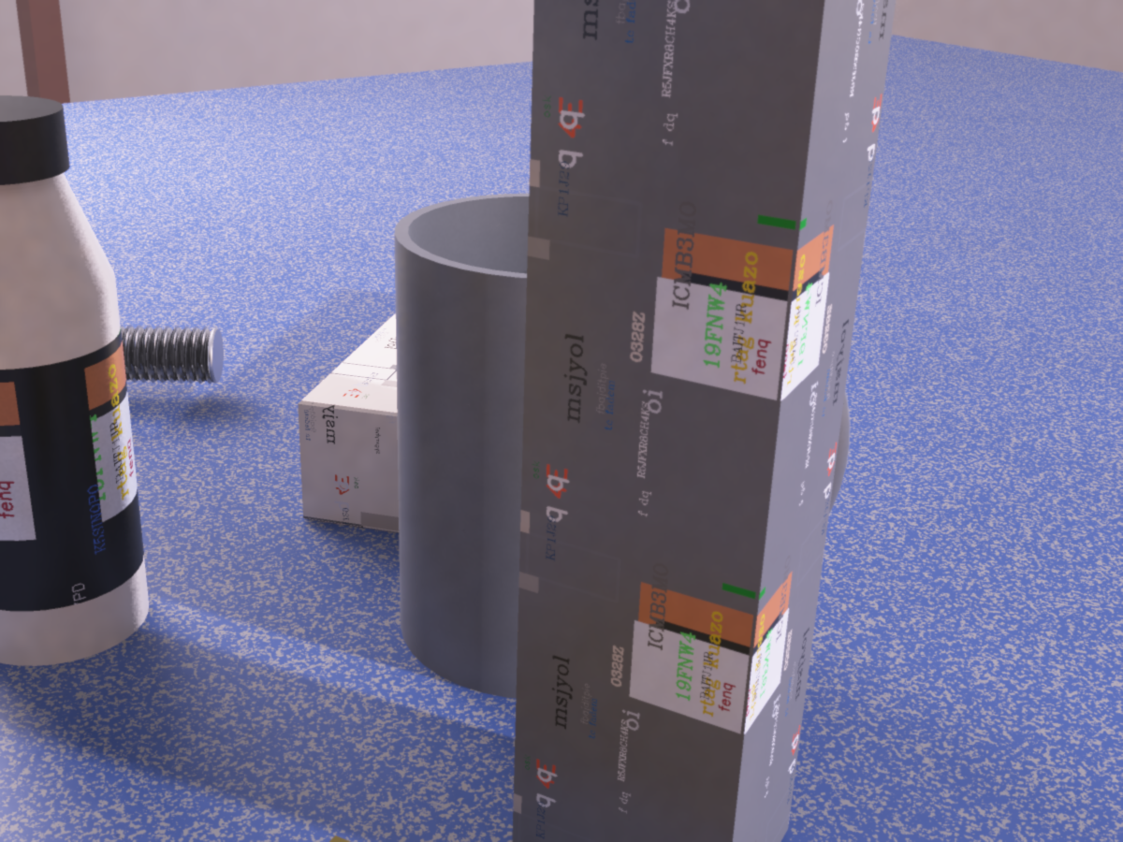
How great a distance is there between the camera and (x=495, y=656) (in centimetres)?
30.8

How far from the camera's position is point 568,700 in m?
0.24

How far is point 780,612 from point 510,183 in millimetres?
564

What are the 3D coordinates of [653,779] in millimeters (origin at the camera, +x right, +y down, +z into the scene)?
(16, 63, 236)

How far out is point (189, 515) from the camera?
38.7 centimetres

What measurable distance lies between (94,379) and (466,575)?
9.4cm

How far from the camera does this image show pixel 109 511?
12.31 inches

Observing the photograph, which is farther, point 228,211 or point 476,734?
point 228,211

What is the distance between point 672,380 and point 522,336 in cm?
7.3

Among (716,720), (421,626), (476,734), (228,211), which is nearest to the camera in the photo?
(716,720)

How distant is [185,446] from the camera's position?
42.9cm

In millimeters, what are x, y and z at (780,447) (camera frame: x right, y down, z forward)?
(33, 4, 204)

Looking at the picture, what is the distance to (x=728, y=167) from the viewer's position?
191 millimetres

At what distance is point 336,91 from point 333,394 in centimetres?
67.9

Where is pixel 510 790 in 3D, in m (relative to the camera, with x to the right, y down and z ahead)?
(-0.011, 0.077, 0.281)

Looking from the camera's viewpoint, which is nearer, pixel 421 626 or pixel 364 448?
pixel 421 626

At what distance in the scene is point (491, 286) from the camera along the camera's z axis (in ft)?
0.89

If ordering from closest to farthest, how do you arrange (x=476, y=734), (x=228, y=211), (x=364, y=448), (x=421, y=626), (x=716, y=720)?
1. (x=716, y=720)
2. (x=476, y=734)
3. (x=421, y=626)
4. (x=364, y=448)
5. (x=228, y=211)

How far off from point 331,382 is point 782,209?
0.719ft

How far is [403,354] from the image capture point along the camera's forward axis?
0.30 m

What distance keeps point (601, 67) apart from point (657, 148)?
0.01 m

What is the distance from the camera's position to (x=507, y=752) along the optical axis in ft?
0.96
